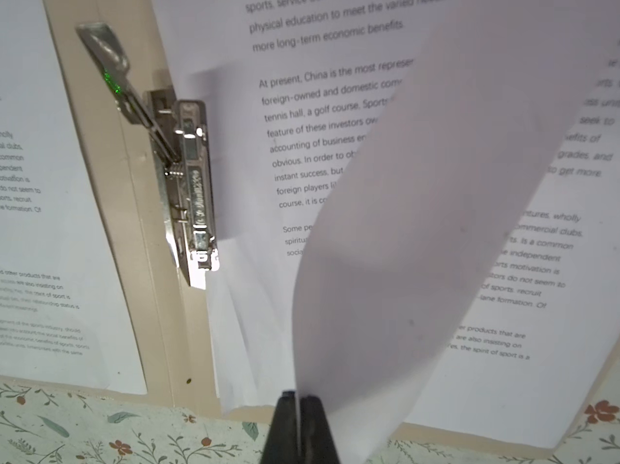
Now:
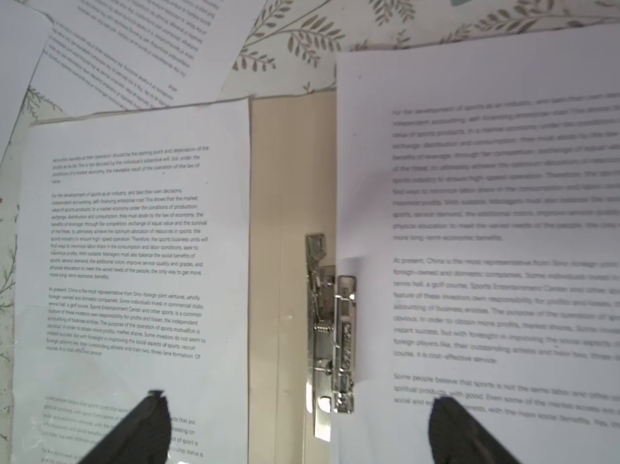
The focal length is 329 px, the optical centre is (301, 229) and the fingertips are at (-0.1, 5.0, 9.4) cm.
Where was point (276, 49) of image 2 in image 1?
out of view
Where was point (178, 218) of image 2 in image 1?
out of view
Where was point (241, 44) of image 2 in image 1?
out of view
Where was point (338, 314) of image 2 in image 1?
[185, 157]
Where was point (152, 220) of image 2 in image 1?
out of view
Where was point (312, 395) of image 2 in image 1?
[178, 249]
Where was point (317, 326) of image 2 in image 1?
[169, 171]
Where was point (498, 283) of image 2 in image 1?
[397, 93]
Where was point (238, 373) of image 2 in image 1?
[92, 227]
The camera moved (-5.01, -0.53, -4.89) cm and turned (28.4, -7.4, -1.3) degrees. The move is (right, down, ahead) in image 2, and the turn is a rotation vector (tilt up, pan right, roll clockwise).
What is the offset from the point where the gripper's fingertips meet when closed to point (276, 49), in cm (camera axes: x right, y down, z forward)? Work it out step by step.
Match in image 1: out of view, so can't triangulate
Estimated depth ≈ 22.7 cm
Right of the camera ≈ -1.7 cm
Down from the camera ≈ -11.7 cm
Offset = (right, down, depth) - fingertips = (-1.7, -11.7, 22.7) - (-0.1, 5.0, 9.4) = (-1.6, -16.7, 13.3) cm
Would closing now pinch that exact spot? no
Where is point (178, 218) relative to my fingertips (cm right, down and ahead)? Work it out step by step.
Match in image 1: out of view, so can't triangulate
Estimated depth ≈ 23.8 cm
Right of the camera = (x - centre x) * depth / focal length = (178 - 301) * 23.8 / 329 = -8.9 cm
Down from the camera = (y - centre y) * depth / focal length = (218 - 229) * 23.8 / 329 = -0.8 cm
Offset = (right, down, depth) - fingertips = (-8.9, -0.8, 23.8) - (-0.1, 5.0, 9.4) = (-8.8, -5.8, 14.4) cm
Would closing now pinch that exact spot? no
